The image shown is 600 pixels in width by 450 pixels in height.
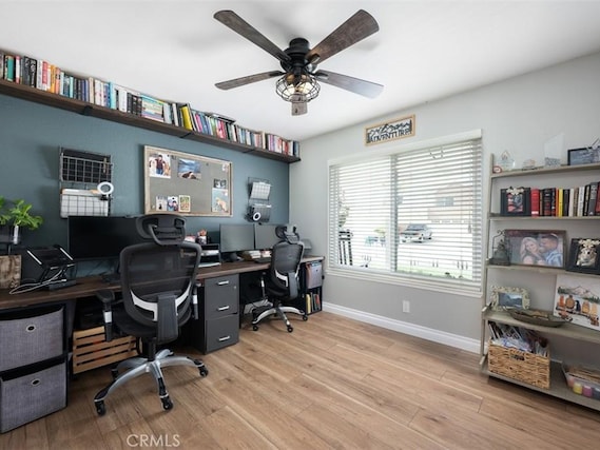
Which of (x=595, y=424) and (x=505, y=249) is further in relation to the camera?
(x=505, y=249)

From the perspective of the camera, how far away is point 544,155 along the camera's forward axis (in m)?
2.08

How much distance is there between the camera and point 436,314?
105 inches

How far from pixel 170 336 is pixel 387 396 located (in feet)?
4.99

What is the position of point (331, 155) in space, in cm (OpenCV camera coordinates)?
(43, -94, 359)

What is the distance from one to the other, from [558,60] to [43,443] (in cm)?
413

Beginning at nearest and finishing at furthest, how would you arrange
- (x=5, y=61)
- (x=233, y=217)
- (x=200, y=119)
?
(x=5, y=61) → (x=200, y=119) → (x=233, y=217)

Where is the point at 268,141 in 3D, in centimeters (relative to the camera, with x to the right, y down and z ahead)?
(-42, -113, 360)

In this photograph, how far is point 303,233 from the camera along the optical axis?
3990mm

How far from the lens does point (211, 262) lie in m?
2.90

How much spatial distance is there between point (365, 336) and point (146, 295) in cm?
211

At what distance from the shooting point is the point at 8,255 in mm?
1901

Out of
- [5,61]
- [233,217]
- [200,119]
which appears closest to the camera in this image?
[5,61]

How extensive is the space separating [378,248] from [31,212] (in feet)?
10.8

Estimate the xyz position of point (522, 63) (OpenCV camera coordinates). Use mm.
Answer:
(1722, -1249, 2035)

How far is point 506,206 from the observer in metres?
2.11

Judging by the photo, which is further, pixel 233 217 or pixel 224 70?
pixel 233 217

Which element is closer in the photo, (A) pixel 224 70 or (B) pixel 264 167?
(A) pixel 224 70

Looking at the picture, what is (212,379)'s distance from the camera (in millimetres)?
2028

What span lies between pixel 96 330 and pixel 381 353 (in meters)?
2.38

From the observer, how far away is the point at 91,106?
2219 millimetres

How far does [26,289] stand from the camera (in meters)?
1.79

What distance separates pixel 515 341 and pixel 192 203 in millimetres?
3256
